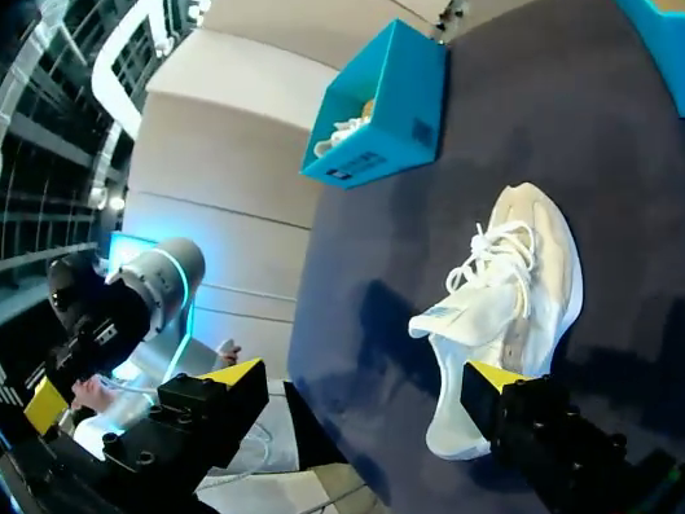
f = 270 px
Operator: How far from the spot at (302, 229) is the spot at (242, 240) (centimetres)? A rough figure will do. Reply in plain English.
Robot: The real-world distance between the spot at (242, 240) and the spot at (302, 229) is approximately 46 cm.
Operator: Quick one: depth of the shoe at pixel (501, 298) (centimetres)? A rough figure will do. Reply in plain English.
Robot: The shoe at pixel (501, 298) has a depth from the camera of 18 cm.
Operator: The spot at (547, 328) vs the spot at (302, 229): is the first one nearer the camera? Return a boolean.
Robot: True
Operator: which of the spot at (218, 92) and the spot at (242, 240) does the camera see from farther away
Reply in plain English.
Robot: Of the spot at (218, 92) and the spot at (242, 240), the one farther from the camera is the spot at (242, 240).
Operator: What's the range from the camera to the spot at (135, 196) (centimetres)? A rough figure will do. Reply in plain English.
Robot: From the viewpoint of this photo, the spot at (135, 196) is 149 cm away.
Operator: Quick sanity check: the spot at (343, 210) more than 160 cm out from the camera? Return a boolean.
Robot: False
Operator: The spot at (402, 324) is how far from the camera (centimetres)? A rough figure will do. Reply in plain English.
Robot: The camera depth at the spot at (402, 324) is 44 cm.
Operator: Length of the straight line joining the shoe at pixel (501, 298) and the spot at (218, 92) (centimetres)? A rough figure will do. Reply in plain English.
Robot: Taking depth into account, the shoe at pixel (501, 298) and the spot at (218, 92) are 181 cm apart.
